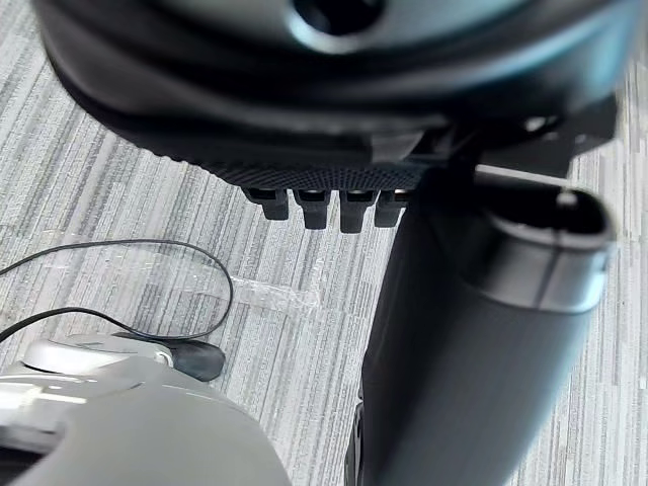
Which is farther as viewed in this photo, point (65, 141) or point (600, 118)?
point (65, 141)

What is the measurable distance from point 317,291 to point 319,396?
0.696ft

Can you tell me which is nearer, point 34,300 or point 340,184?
point 340,184

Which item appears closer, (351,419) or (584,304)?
(584,304)

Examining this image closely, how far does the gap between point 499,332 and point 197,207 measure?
2.066 feet

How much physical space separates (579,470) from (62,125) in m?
1.44

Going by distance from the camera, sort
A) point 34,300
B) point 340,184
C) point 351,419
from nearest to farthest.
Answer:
1. point 340,184
2. point 34,300
3. point 351,419

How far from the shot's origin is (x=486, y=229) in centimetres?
3.6

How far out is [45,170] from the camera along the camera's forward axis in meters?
0.52

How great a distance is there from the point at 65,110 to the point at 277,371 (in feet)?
2.04

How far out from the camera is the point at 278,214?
14.5 centimetres

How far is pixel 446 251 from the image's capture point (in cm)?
3.9

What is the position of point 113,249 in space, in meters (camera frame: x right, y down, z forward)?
(-0.390, -0.016, 0.532)

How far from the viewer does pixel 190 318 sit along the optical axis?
55.5 cm

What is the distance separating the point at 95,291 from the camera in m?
0.51

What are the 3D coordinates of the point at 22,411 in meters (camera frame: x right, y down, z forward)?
(-0.167, 0.081, 0.157)

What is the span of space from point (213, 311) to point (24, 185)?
1.226ft

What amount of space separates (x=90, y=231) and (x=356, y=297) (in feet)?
1.68

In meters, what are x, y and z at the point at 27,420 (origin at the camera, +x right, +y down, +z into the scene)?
(-0.158, 0.083, 0.151)

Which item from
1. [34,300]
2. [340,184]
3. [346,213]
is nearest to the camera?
[340,184]

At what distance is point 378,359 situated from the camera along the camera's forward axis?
5.2 cm

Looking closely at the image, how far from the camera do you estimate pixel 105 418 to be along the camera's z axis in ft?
0.51

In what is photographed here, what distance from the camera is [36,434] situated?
14.1 cm
